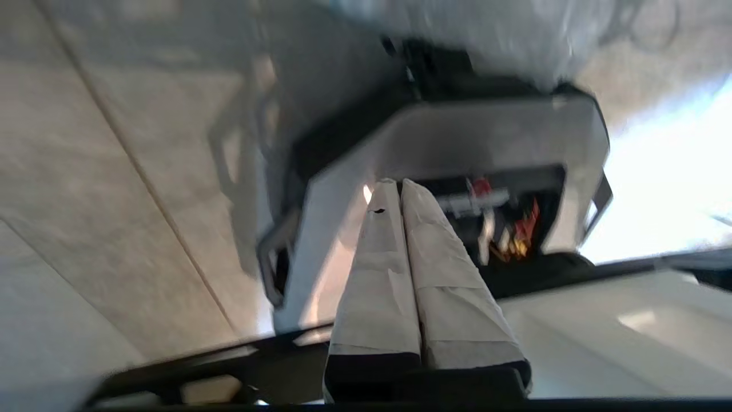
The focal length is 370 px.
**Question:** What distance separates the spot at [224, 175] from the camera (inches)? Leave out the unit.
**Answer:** 26.4

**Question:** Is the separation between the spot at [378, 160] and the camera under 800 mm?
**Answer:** yes

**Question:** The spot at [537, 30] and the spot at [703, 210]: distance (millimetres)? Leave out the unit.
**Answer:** 1184

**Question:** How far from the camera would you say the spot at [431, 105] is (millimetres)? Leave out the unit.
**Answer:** 400

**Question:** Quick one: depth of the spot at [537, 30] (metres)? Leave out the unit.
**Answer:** 0.408

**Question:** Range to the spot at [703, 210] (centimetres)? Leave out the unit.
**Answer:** 117.6

